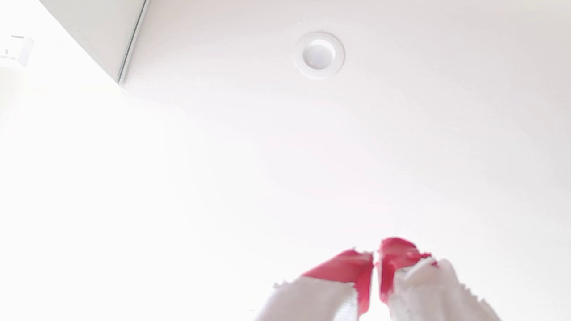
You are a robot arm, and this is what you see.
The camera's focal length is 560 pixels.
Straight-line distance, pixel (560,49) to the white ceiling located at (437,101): 30.2cm.
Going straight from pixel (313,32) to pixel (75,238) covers 58.8cm.
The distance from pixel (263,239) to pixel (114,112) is 36.7cm.
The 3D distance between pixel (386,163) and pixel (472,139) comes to 16.5cm.
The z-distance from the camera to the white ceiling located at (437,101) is 96.0cm.
